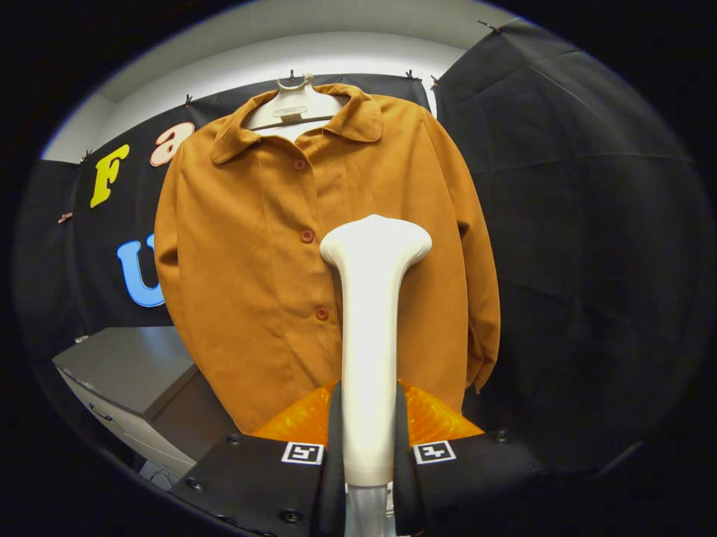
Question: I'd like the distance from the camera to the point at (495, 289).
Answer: Somewhere near 12.9 in.

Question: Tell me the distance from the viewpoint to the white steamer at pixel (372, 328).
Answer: 5.0 in from the camera.

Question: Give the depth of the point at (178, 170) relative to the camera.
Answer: It's roughly 10.6 in from the lens.

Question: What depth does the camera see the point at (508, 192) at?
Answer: Its depth is about 24.4 in.

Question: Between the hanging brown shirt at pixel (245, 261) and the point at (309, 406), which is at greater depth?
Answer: It would be the hanging brown shirt at pixel (245, 261).

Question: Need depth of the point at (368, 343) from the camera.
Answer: It's 4.8 in away.

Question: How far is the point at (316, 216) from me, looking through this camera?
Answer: The depth is 10.7 in.

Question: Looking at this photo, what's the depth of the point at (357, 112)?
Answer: 10.5 in or so.

